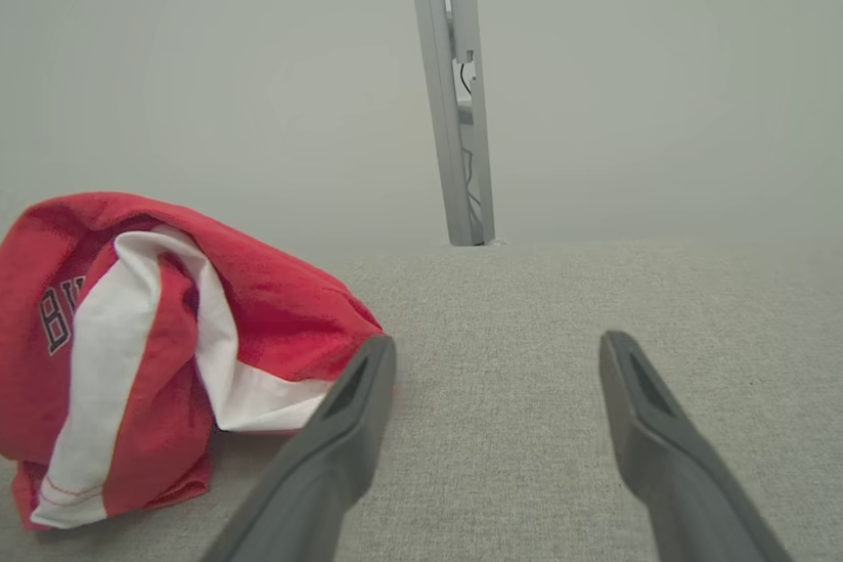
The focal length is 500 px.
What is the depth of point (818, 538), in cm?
18.3
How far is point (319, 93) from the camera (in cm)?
66.0
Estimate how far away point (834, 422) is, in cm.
23.0
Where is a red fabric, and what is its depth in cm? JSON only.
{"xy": [306, 326], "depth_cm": 21.6}
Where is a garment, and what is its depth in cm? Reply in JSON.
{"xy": [146, 328], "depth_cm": 18.6}
